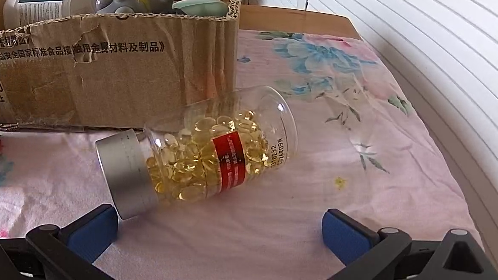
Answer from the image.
- Ignore everything else; how wide is the grey cap at (121, 159)? Roughly is fine.
- 19 millimetres
- Of the grey cap at (121, 159) and the cardboard box at (90, 70), which sits deeper in the scene?
(A) the grey cap
(B) the cardboard box
- (B) the cardboard box
- How long is the grey cap at (121, 159), as best you can tell?
(A) 17 millimetres
(B) 184 millimetres
(C) 84 millimetres
(D) 38 millimetres
- (D) 38 millimetres
